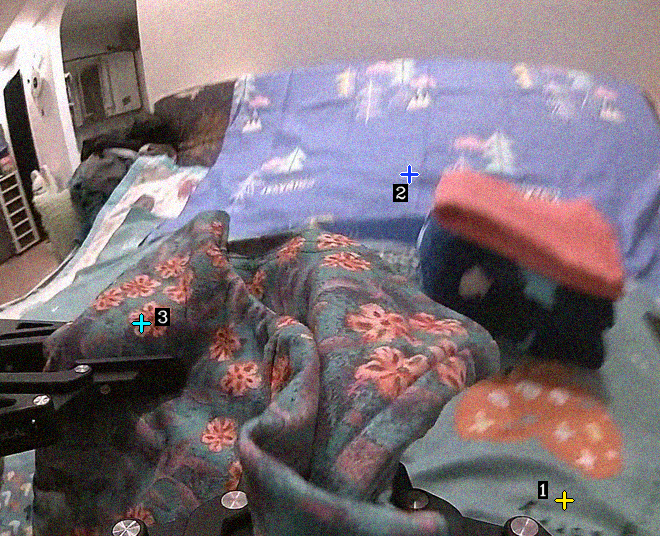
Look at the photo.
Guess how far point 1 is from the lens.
approximately 6.2 inches

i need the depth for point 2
approximately 32.3 inches

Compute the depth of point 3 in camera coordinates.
approximately 5.6 inches

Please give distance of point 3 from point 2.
approximately 30.3 inches

